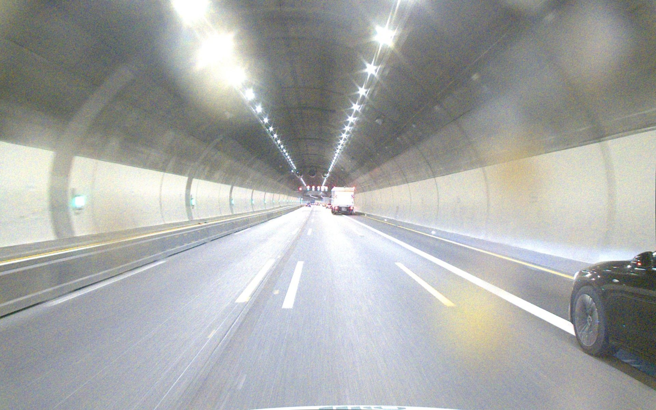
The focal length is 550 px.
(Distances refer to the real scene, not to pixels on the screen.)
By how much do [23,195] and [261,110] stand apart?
21.9 metres

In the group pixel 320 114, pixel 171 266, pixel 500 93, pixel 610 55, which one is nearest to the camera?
pixel 610 55

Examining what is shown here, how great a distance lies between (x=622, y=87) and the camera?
12.1 m

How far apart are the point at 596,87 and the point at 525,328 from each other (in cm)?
823

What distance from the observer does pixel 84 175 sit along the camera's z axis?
72.9 feet

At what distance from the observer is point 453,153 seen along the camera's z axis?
90.0 feet

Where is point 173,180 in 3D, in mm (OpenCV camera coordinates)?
(-10284, -1306, 35358)

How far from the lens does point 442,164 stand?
100 ft

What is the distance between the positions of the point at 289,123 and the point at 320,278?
3872 centimetres

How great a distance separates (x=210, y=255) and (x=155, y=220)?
57.2 feet

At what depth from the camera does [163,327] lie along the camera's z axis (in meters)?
6.75

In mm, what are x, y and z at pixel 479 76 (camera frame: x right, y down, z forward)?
(4849, -3947, 18292)

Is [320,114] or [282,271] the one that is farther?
[320,114]

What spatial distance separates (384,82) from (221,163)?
24544 mm

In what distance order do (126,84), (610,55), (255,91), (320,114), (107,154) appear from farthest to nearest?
(320,114)
(255,91)
(107,154)
(126,84)
(610,55)

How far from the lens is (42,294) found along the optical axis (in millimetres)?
8170

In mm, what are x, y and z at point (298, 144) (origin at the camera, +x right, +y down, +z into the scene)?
(-4127, -6542, 65544)

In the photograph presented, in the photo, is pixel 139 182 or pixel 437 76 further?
pixel 139 182

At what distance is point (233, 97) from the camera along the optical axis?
32035 mm

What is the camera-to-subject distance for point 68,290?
29.4 feet

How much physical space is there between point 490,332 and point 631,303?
1851 mm

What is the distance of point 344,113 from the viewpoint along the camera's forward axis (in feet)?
132
